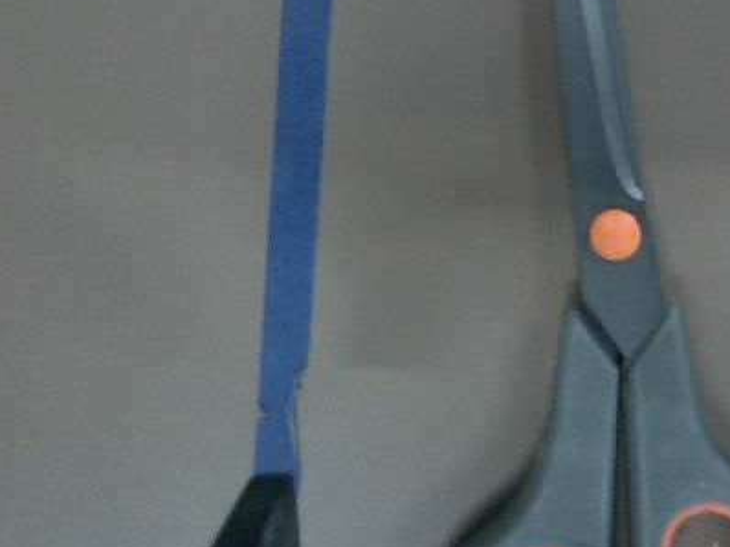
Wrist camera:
Prompt: how far to the scissors from gripper tips in each direction
In mm, please. Reply in plain English.
Response: To touch the scissors, the robot must shift its gripper 12 mm to the right, 46 mm up and 12 mm forward.

